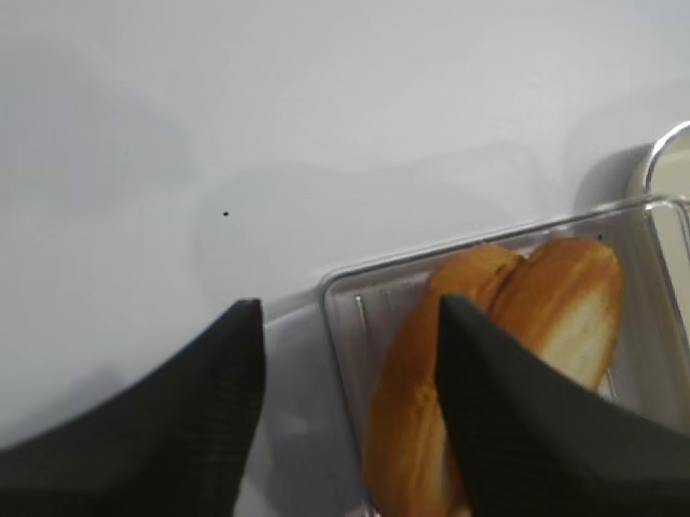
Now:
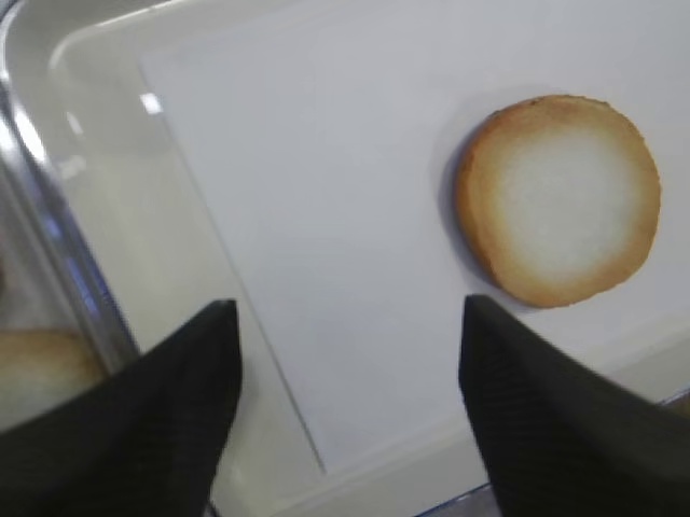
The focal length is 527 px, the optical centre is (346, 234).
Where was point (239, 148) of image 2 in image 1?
out of view
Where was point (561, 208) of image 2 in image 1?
out of view
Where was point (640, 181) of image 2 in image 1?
out of view
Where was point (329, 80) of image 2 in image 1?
out of view
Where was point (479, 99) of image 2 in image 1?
out of view
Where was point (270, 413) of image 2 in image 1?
out of view
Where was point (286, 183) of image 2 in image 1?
out of view
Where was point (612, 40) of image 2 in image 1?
out of view
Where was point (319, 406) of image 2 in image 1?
out of view
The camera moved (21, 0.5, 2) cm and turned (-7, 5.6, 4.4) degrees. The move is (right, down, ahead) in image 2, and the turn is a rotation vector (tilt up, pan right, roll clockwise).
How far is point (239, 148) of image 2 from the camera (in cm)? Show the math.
In image 1: out of view, so can't triangulate
Depth by eye ≈ 22.7 cm
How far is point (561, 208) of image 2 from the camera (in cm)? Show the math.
In image 1: out of view, so can't triangulate
Depth by eye ≈ 25.5 cm
